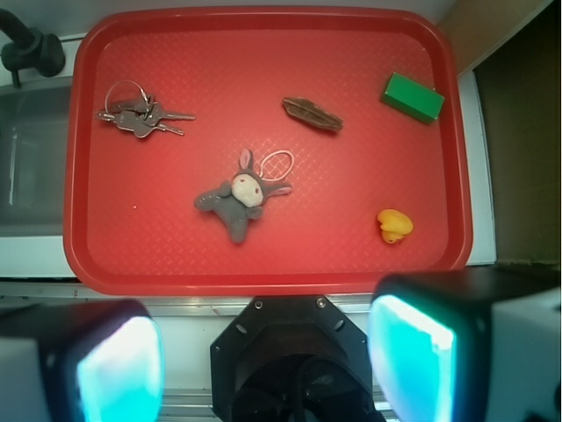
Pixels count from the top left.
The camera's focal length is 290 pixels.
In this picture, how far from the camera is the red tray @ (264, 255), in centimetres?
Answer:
22.9
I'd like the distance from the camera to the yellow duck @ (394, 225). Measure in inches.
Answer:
8.7
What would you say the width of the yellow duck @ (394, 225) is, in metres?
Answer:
0.025
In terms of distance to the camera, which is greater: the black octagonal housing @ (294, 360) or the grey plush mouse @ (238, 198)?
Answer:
grey plush mouse
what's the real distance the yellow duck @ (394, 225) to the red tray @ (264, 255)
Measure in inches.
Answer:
4.1
